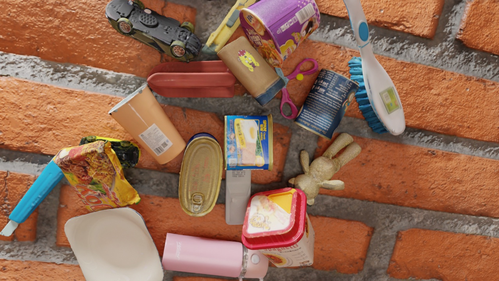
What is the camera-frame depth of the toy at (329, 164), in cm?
68.2
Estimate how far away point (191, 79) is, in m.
0.57
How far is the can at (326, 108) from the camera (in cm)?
64.2
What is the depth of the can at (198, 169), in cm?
64.9
